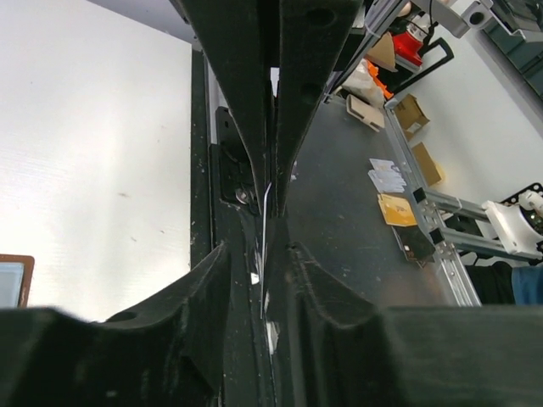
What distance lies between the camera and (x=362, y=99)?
883mm

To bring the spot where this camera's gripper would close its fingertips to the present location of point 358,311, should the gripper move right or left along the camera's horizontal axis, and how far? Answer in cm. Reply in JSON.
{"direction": "right", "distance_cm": 2.5}

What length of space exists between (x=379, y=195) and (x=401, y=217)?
6.6cm

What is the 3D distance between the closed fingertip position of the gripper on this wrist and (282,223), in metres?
0.377

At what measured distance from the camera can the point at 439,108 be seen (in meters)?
2.347

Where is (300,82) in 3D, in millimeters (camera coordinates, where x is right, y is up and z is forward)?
(9, 44, 116)

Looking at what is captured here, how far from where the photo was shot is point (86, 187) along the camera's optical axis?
395 millimetres

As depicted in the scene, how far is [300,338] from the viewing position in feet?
0.213

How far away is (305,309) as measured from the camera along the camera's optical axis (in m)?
0.074

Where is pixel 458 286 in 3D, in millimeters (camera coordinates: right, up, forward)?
(383, -163, 683)

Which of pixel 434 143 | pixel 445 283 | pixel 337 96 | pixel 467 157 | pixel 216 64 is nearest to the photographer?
pixel 216 64

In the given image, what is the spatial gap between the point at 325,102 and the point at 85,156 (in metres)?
0.573

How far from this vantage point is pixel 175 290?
0.089 metres

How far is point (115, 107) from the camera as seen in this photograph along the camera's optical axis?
48.1 cm

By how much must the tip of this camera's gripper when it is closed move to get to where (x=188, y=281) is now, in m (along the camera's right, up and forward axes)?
(-0.018, -0.003, -0.053)

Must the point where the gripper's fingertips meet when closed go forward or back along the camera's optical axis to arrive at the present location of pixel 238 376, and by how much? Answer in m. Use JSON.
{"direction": "forward", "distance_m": 0.222}

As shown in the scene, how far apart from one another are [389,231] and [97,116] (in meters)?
0.547

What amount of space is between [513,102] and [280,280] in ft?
7.320

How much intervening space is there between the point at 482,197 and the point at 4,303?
2.392m

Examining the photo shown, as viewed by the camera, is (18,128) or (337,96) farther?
(337,96)

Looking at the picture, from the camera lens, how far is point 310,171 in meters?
0.635

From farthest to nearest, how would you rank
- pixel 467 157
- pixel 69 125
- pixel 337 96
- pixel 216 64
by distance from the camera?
pixel 467 157 > pixel 337 96 > pixel 69 125 > pixel 216 64

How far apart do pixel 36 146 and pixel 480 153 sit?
2.381 meters

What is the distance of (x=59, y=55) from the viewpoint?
478 mm

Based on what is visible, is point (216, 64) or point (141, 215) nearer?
point (216, 64)

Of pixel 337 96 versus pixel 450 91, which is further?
pixel 450 91

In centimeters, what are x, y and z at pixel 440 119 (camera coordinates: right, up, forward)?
(118.1, 62.0, 233.1)
